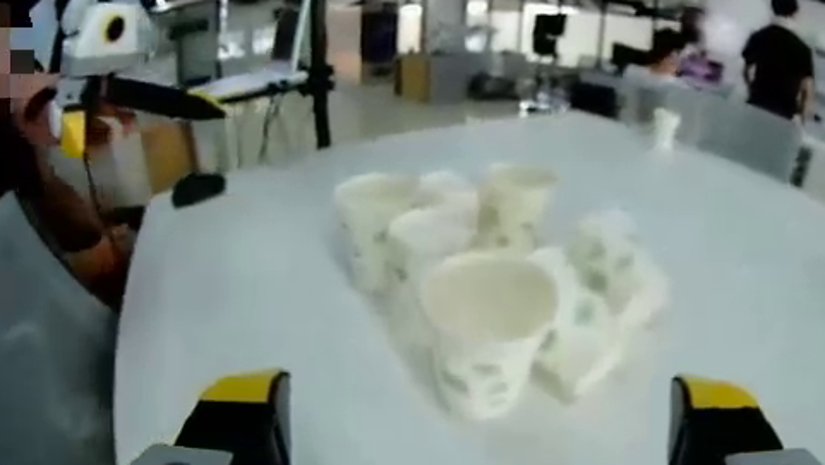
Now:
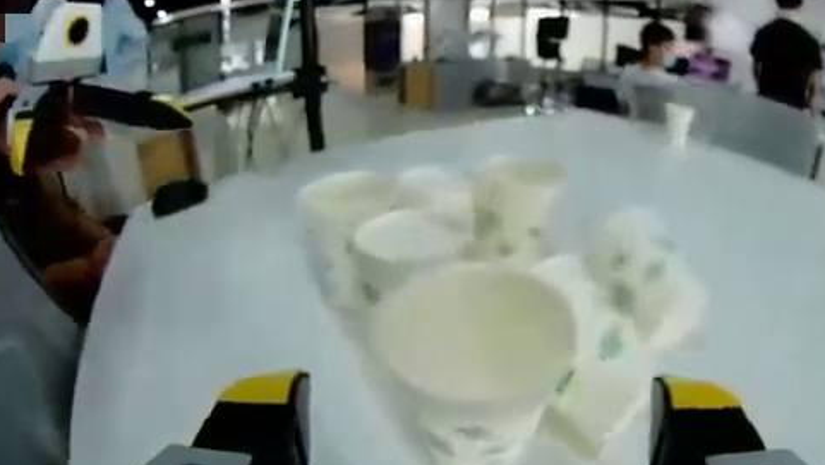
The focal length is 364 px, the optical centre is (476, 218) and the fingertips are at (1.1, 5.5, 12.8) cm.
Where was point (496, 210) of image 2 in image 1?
[496, 208]
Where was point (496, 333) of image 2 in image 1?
[499, 301]
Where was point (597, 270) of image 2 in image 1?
[577, 259]
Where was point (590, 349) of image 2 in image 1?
[568, 317]
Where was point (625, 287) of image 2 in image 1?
[599, 274]
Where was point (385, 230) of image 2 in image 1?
[412, 224]
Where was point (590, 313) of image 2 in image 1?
[569, 290]
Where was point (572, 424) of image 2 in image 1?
[554, 376]
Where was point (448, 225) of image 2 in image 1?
[458, 221]
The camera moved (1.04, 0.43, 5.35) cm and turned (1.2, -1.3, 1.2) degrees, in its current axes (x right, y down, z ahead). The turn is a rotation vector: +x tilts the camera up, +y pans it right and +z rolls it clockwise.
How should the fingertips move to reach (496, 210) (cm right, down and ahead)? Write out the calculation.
Same point in image 1: (496, 208)
Lens distortion: small
Without the rotation = (496, 208) rotated by (-1.2, 1.3, -1.2) degrees = (504, 215)
Shift in x = 504 − 496 = 8 px, too small to triangulate
Depth by eye ≈ 24.9 cm
Right of the camera = (x − centre x) × depth / focal length = (496 − 476) × 24.9 / 364 = 1.4 cm
Down from the camera = (y − centre y) × depth / focal length = (210 − 218) × 24.9 / 364 = -0.5 cm
Offset = (right, down, depth) − fingertips = (1.4, -0.5, 24.9) − (1.1, 5.5, 12.8) = (0.3, -6.0, 12.1) cm
Between the fingers? no
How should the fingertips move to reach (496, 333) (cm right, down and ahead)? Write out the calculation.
Same point in image 1: (499, 301)
Lens distortion: too large to triangulate
Depth by eye ≈ 12.7 cm
Right of the camera = (x − centre x) × depth / focal length = (496 − 476) × 12.7 / 364 = 0.7 cm
Down from the camera = (y − centre y) × depth / focal length = (333 − 218) × 12.7 / 364 = 4.0 cm
Offset = (right, down, depth) − fingertips = (0.7, 4.0, 12.7) − (1.1, 5.5, 12.8) = (-0.4, -1.5, -0.1) cm
Between the fingers? maybe
